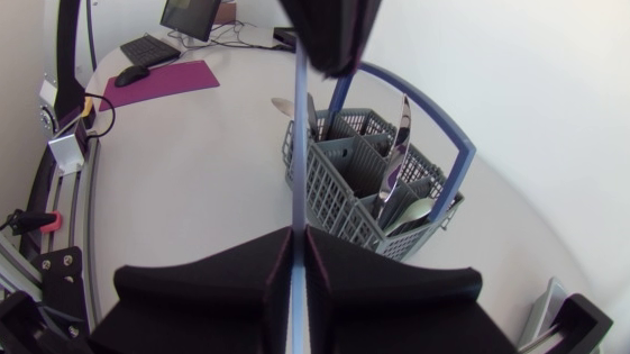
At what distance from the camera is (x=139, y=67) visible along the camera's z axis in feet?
1.956

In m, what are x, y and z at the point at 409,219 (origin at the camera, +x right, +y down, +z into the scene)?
(0.099, 0.045, 0.253)

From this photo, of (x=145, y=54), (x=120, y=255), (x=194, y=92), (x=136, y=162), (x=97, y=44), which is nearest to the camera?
(x=120, y=255)

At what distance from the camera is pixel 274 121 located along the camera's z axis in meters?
0.546

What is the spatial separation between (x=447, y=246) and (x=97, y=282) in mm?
523

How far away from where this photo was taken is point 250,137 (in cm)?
49.1

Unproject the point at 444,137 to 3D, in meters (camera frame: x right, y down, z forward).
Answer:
(0.373, -0.109, 0.664)

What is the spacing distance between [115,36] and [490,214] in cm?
295.3

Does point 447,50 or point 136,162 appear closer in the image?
point 136,162

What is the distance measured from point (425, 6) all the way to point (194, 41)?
96.7 centimetres

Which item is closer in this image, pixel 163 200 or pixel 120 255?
pixel 120 255

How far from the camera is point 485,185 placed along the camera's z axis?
530 millimetres

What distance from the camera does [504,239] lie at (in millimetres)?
407

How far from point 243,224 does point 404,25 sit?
0.791m

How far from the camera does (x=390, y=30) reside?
76.5 centimetres

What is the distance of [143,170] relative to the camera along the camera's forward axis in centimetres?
37.0

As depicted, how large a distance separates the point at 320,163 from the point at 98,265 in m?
0.330

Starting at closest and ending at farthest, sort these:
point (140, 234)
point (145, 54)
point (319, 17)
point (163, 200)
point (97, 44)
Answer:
point (319, 17)
point (140, 234)
point (163, 200)
point (145, 54)
point (97, 44)

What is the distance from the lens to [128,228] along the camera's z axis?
287mm

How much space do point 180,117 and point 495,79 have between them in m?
0.807

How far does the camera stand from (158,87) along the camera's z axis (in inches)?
22.99

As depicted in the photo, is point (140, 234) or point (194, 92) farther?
point (194, 92)

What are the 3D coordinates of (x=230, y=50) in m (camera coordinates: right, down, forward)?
(-0.333, -0.506, 0.890)
